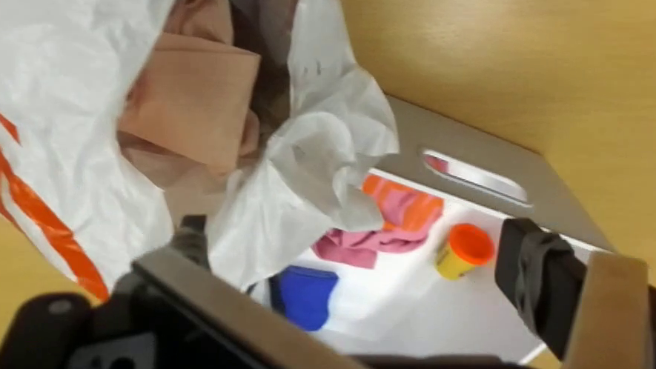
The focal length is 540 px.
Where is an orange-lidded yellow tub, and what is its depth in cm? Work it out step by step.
Pixel: (465, 249)
Opposite edges: (434, 263), (488, 235)
Size in the image = sqrt((488 - 434)**2 + (263 - 235)**2) = 61 px
True size ~ 6.8 cm
Distance from the camera = focal length * true size / size in the image = 540 * 6.8 / 61 = 60.2 cm
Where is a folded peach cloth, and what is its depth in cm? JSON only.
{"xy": [194, 98], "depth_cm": 41.2}
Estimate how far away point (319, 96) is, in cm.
27.5
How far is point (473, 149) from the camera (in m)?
0.510
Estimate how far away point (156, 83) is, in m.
0.417
